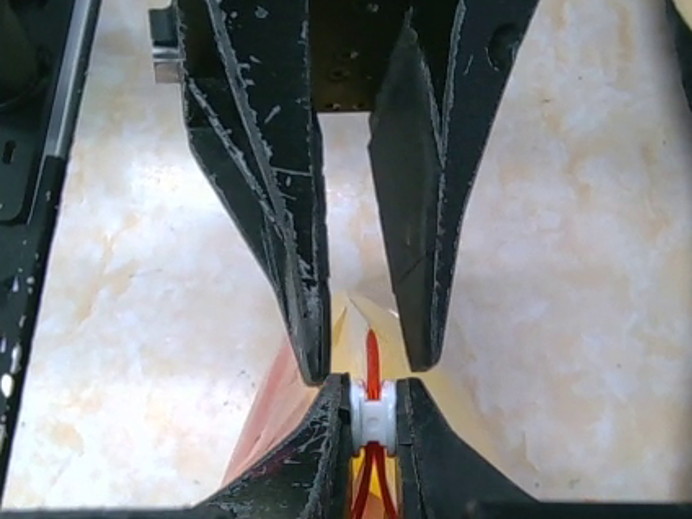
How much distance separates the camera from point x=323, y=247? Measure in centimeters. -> 14.6 centimeters.
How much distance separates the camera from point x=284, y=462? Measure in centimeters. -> 9.2 centimeters.
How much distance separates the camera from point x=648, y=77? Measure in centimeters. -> 46.5 centimeters.
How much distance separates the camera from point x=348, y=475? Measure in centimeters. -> 8.7 centimeters.
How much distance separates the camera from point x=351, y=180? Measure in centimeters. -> 43.4 centimeters.
